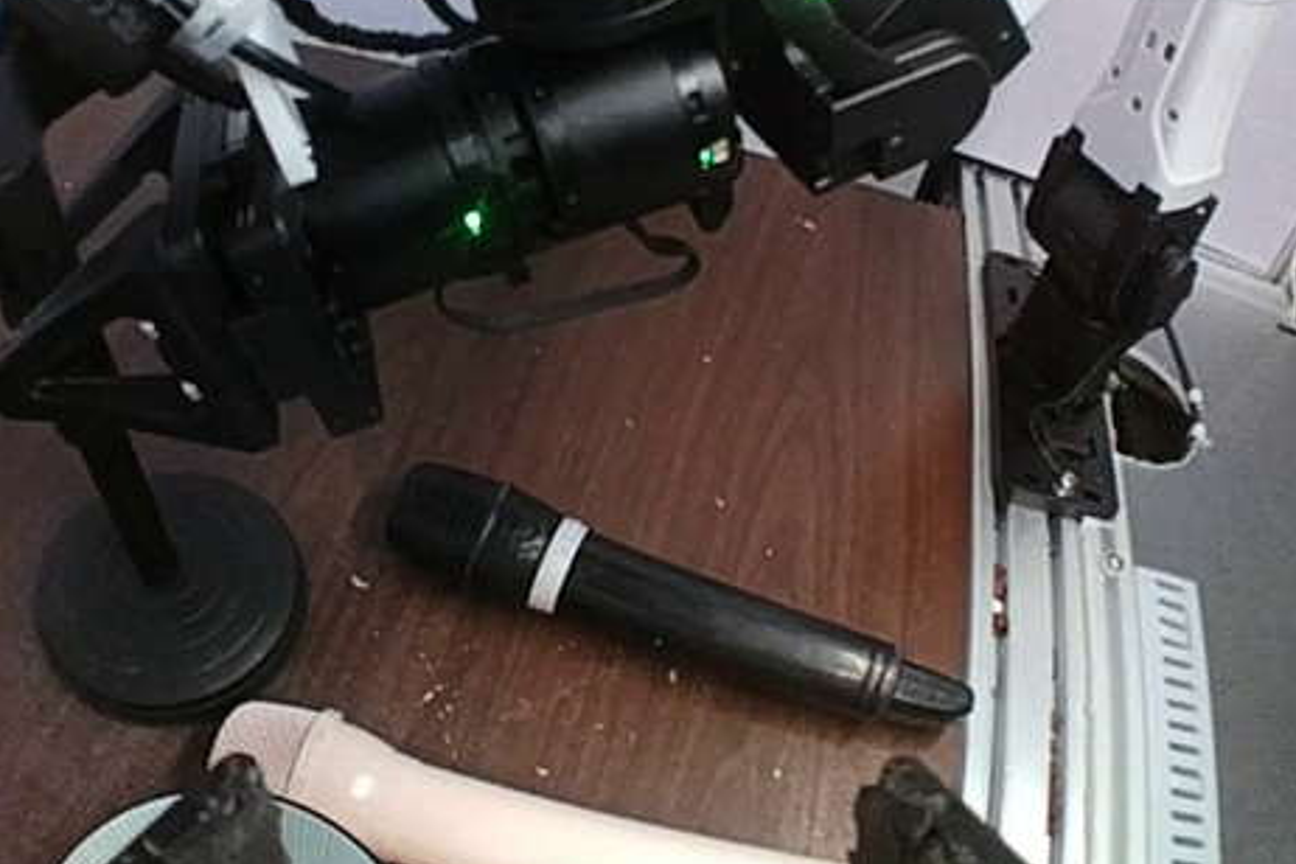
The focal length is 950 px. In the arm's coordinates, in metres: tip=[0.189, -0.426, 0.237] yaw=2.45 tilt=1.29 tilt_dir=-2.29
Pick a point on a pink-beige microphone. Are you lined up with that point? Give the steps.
Pink-beige microphone: at (537, 831)
Where the gripper would land if it went straight down: below the image
Error right in the image: about 0.007 m
Error up in the image: about 0.060 m
Image right, in the arm's axes = (cos(yaw), sin(yaw)) = (cos(2.45), sin(2.45)) = (-0.770, 0.638)
Image up, in the arm's axes = (-sin(yaw), cos(yaw)) = (-0.638, -0.770)
Move = error right * image right + error up * image up = 0.007 * (-0.770, 0.638) + 0.060 * (-0.638, -0.770) = (-0.044, -0.042) m
New position = tip + move = (0.189, -0.426) + (-0.044, -0.042) = (0.145, -0.468) m
Length of the move = sqrt((-0.044)^2 + (-0.042)^2) = 0.061 m
Lined up (within 0.02 m)? 0.061 >= 0.02, so no
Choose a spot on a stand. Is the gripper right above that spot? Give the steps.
Stand: at (166, 598)
Where the gripper would land if it went straight down: below the image
Error right in the image: about -0.132 m
Error up in the image: about 0.139 m
Image right, in the arm's axes = (cos(yaw), sin(yaw)) = (cos(2.45), sin(2.45)) = (-0.770, 0.638)
Image up, in the arm's axes = (-sin(yaw), cos(yaw)) = (-0.638, -0.770)
Move = error right * image right + error up * image up = -0.132 * (-0.770, 0.638) + 0.139 * (-0.638, -0.770) = (0.013, -0.191) m
New position = tip + move = (0.189, -0.426) + (0.013, -0.191) = (0.202, -0.617) m
Length of the move = sqrt(0.013^2 + (-0.191)^2) = 0.191 m
Lined up (within 0.02 m)? 0.191 >= 0.02, so no
